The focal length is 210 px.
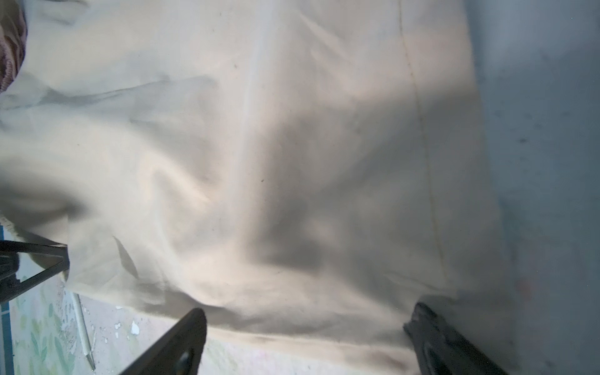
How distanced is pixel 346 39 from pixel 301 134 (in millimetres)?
43

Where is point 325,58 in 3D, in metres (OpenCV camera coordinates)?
(0.009, -0.059, 0.098)

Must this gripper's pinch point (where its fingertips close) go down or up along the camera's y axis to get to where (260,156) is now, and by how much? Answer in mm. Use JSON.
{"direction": "up", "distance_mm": 70}

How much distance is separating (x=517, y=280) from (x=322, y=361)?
10.0 centimetres

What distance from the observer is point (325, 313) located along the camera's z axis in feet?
0.39

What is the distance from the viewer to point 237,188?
0.12 metres

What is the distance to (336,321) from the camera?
0.379 ft

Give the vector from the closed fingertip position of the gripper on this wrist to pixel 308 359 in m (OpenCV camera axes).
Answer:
(0.003, 0.039, 0.029)

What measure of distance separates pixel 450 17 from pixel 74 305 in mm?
464

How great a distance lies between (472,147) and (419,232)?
0.04 metres

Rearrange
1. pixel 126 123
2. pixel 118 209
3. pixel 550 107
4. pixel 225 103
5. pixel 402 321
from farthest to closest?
pixel 118 209 > pixel 126 123 > pixel 225 103 > pixel 402 321 > pixel 550 107

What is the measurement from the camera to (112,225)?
203 mm

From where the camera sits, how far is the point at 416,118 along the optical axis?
91 mm

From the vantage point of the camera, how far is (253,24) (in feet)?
0.36

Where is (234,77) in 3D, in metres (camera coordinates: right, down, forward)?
(-0.040, -0.062, 0.119)

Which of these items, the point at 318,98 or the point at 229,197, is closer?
the point at 318,98

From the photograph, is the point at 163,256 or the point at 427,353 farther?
the point at 163,256

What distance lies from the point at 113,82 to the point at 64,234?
7.43 inches

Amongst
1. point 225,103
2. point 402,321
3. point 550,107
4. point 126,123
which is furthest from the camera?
point 126,123

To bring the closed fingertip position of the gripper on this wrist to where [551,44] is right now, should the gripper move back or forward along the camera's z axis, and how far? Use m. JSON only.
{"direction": "back", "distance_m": 0.019}

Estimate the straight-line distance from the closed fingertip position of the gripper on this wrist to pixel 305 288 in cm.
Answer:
2.5

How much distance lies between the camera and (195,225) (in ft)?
0.46

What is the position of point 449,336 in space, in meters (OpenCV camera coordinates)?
(0.051, 0.047, 0.075)

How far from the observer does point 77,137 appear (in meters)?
0.18

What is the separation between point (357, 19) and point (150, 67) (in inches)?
5.78

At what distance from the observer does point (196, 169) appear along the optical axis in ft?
0.43

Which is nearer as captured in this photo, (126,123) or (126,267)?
(126,123)
